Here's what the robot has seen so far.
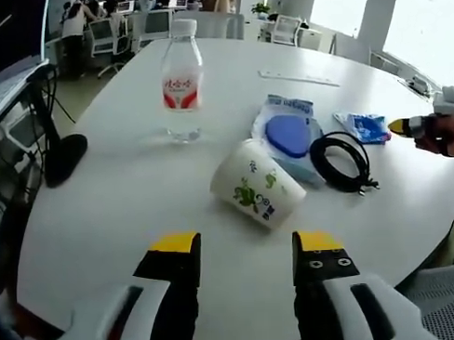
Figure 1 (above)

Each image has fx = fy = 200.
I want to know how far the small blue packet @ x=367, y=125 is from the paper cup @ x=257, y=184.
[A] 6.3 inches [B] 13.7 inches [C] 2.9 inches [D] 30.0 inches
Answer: B
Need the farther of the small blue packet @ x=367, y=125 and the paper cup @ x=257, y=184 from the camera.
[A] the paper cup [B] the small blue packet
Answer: B
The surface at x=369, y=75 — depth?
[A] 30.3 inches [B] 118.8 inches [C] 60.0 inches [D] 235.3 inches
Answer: A
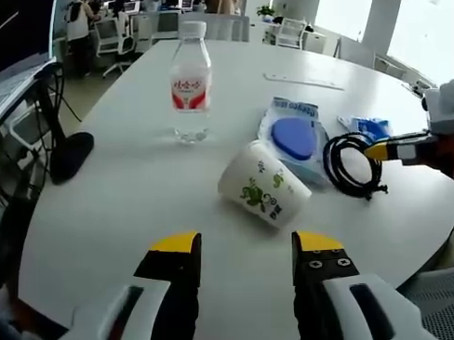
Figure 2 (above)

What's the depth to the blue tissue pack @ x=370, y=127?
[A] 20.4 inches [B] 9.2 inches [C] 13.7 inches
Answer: C
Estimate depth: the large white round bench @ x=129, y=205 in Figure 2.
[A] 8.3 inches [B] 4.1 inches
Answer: A
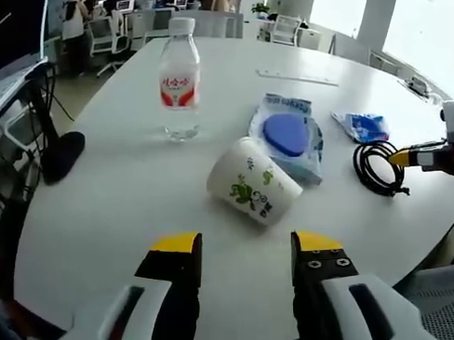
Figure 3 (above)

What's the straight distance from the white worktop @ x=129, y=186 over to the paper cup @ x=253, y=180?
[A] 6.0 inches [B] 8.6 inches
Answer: A
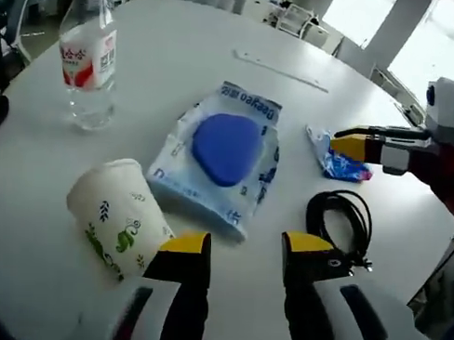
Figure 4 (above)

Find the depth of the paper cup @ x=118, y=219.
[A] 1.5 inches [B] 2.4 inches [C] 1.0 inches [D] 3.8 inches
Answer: D
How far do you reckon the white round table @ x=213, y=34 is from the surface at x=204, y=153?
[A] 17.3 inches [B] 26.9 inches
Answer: A
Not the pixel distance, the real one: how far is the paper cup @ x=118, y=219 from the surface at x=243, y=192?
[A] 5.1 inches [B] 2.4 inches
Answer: A
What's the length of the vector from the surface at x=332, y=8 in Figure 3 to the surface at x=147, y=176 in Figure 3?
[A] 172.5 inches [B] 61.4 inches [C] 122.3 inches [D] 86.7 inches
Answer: A
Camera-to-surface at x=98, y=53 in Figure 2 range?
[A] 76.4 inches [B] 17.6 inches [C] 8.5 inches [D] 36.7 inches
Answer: A
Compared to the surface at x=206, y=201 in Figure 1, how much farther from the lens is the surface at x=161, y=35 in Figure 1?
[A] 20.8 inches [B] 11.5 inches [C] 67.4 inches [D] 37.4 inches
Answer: C
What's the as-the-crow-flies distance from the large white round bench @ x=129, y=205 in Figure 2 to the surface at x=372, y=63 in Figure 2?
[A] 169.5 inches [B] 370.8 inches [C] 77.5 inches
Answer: C
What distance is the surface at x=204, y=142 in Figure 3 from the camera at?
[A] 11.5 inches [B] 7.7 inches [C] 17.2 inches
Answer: A
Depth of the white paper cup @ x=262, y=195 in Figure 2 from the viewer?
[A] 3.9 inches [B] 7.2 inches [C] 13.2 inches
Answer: B
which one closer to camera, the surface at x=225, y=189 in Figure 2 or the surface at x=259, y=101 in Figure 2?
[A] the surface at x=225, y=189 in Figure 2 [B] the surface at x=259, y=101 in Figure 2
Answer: A
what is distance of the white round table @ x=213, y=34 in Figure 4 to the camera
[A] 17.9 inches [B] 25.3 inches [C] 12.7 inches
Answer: A
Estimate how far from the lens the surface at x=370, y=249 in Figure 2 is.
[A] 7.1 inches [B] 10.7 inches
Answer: A
